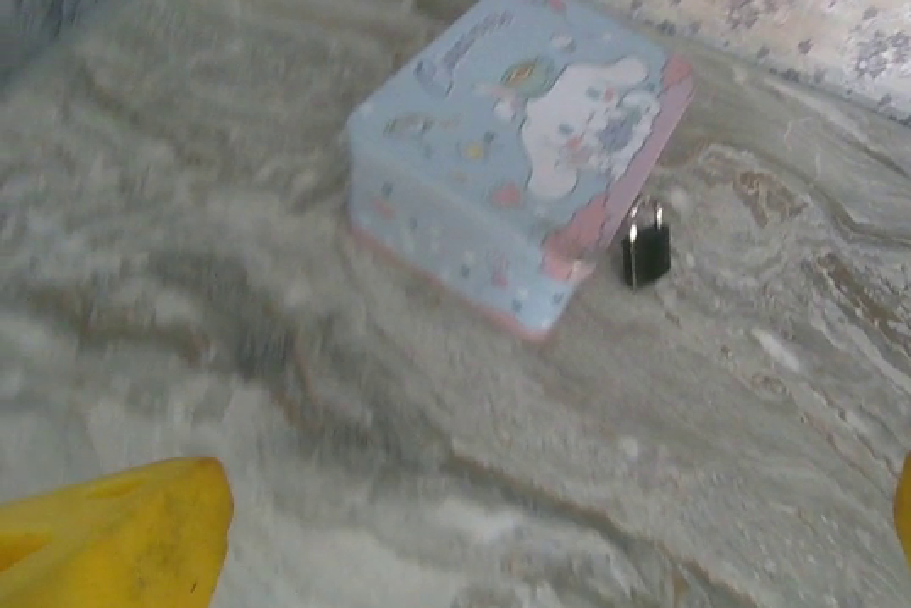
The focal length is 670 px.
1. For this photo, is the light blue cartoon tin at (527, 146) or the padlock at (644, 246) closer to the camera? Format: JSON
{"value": "light blue cartoon tin"}
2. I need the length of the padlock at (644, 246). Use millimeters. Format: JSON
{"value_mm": 50}
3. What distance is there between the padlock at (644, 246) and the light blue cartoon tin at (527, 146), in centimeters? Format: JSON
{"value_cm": 9.5}
